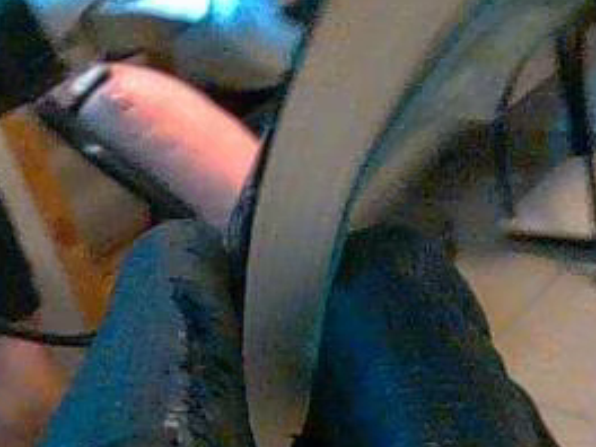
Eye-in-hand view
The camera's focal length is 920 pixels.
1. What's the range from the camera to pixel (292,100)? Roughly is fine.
roughly 6 centimetres
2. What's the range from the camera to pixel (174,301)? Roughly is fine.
roughly 7 centimetres
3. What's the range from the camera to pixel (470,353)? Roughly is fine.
roughly 7 centimetres
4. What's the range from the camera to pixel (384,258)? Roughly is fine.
roughly 8 centimetres
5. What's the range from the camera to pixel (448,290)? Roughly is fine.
roughly 8 centimetres
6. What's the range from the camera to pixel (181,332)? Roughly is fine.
roughly 7 centimetres
